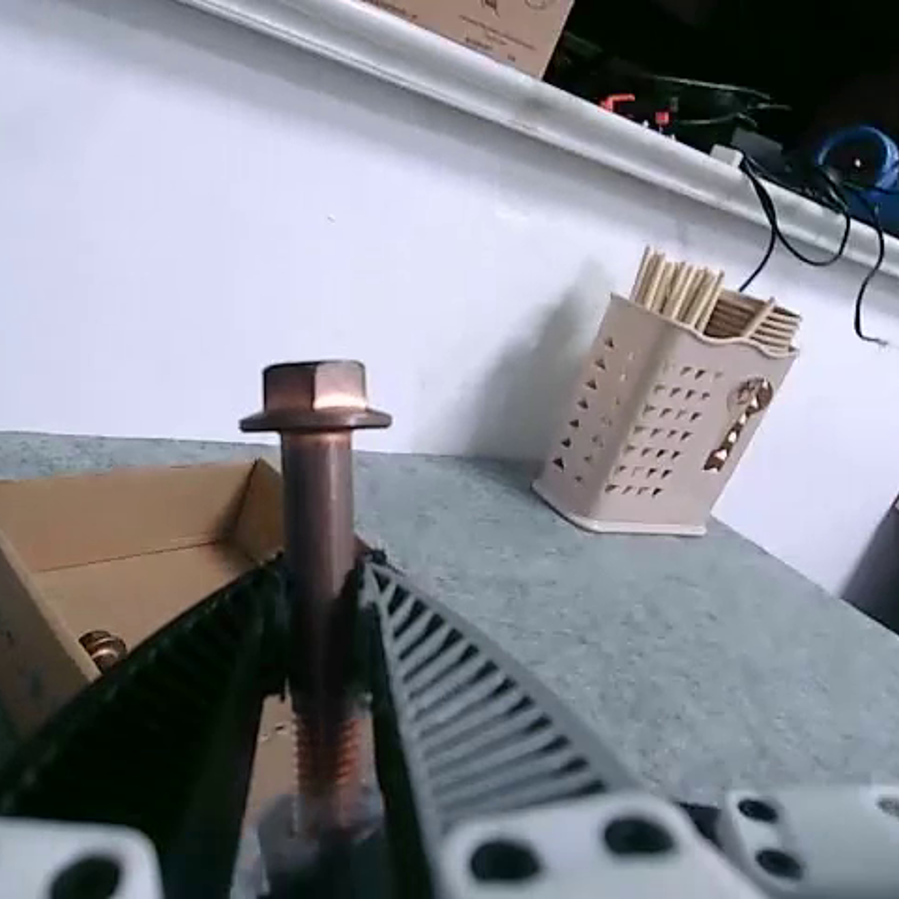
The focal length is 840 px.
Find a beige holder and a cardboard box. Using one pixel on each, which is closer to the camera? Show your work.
Beige holder: pixel (669, 401), depth ≈ 60.9 cm
Cardboard box: pixel (519, 32), depth ≈ 53.6 cm
Depths: 53.6 < 60.9
Closer: cardboard box
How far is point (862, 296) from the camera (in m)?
0.857
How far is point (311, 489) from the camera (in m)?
0.120
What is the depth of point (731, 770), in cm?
39.5
